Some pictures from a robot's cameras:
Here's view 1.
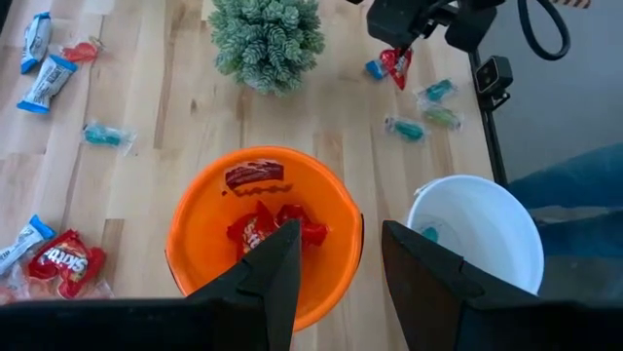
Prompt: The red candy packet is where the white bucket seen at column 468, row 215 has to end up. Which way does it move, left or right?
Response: Left

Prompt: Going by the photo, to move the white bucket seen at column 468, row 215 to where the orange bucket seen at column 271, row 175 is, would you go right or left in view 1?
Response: Left

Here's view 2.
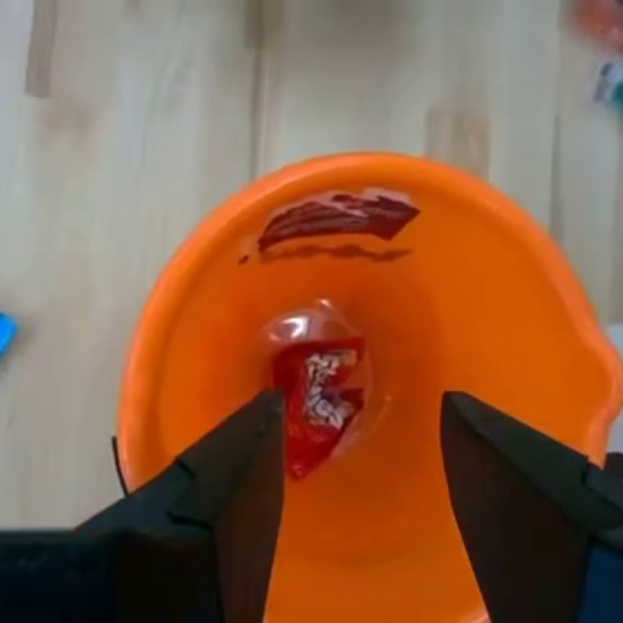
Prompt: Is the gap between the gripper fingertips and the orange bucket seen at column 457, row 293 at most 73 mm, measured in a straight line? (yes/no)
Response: No

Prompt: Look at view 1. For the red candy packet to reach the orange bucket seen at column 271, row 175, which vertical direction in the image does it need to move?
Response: Up

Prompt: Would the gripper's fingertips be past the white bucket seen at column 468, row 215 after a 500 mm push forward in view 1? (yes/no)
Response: Yes

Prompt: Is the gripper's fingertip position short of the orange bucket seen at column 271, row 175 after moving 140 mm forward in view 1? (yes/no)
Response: Yes

